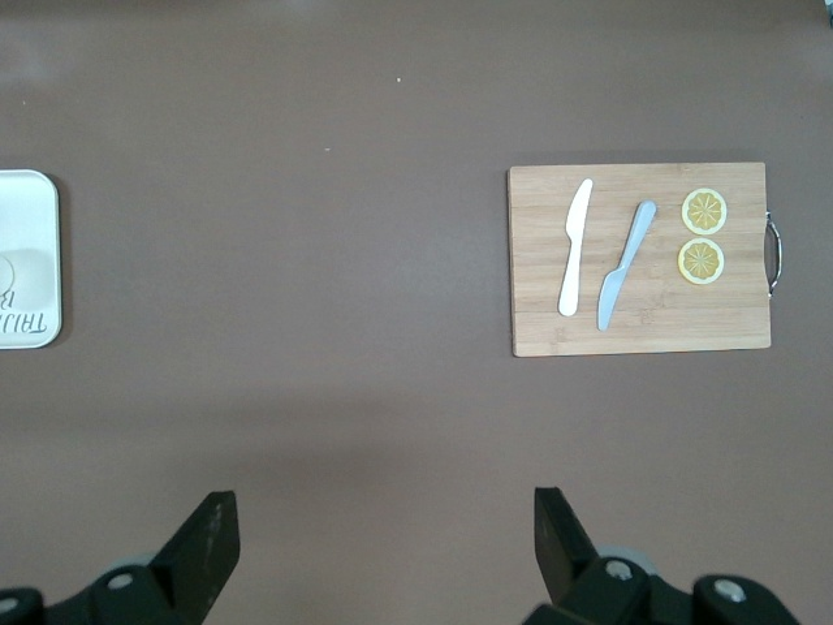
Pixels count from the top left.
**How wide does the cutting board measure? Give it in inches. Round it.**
roughly 13 in

